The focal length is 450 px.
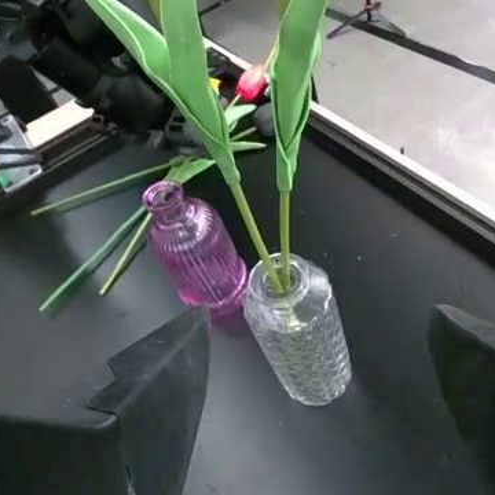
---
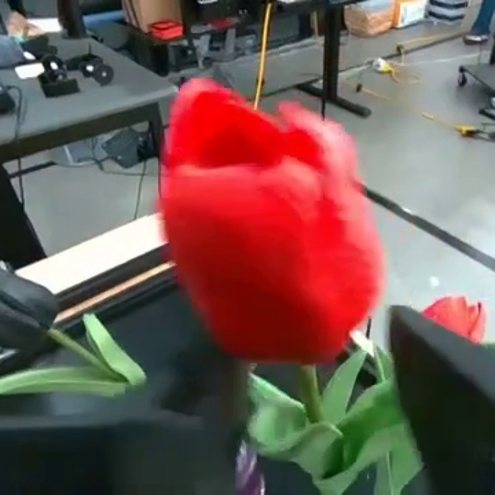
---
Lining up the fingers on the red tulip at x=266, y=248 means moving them 14 mm to the left and 30 mm up.
